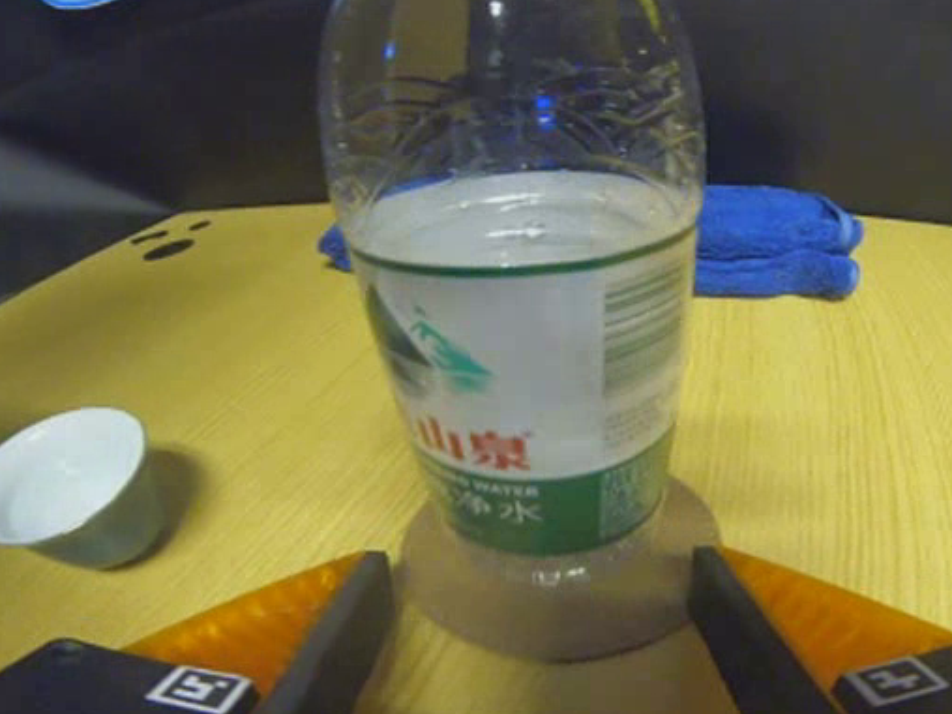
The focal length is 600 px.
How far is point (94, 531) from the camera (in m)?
0.143
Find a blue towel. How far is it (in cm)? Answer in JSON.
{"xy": [776, 235], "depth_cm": 31.0}
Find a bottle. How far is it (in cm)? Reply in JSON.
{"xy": [508, 70], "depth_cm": 7.6}
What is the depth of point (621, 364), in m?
0.101
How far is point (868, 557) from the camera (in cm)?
15.2
